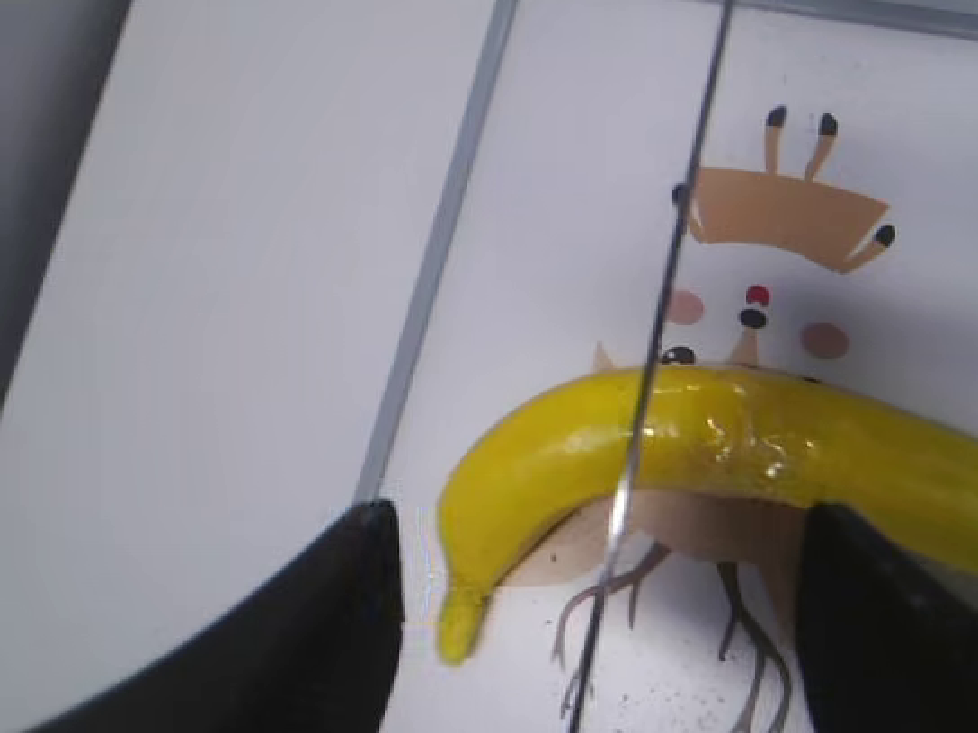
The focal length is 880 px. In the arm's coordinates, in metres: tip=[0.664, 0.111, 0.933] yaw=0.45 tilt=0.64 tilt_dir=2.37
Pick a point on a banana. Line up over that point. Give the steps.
Banana: at (773, 451)
Spot straight below the gripper: (714, 560)
Offset right in the picture ~ 0.021 m
Offset up in the picture ~ 0.029 m
Picture right, in the arm's axes = (cos(yaw), sin(yaw)) = (cos(0.45), sin(0.45)) = (0.900, 0.435)
Picture up, in the arm's axes = (-sin(yaw), cos(yaw)) = (-0.435, 0.900)
Move = offset right * picture right + offset up * picture up = 0.021 * (0.900, 0.435) + 0.029 * (-0.435, 0.900) = (0.006, 0.035) m
New position = tip + move = (0.664, 0.111) + (0.006, 0.035) = (0.670, 0.146) m
Length of the move = sqrt(0.006**2 + 0.035**2) = 0.036 m
Lined up already (within 0.02 m)? 0.036 >= 0.02, so no
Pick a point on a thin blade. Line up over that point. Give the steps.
Thin blade: at (675, 254)
Spot straight below the gripper: (714, 560)
Offset right in the picture ~ -0.009 m
Offset up in the picture ~ 0.096 m
Picture right, in the arm's axes = (cos(yaw), sin(yaw)) = (cos(0.45), sin(0.45)) = (0.900, 0.435)
Picture up, in the arm's axes = (-sin(yaw), cos(yaw)) = (-0.435, 0.900)
Move = offset right * picture right + offset up * picture up = -0.009 * (0.900, 0.435) + 0.096 * (-0.435, 0.900) = (-0.050, 0.082) m
New position = tip + move = (0.664, 0.111) + (-0.050, 0.082) = (0.614, 0.193) m
Length of the move = sqrt((-0.050)**2 + 0.082**2) = 0.096 m
Lined up already (within 0.02 m)? 0.096 >= 0.02, so no
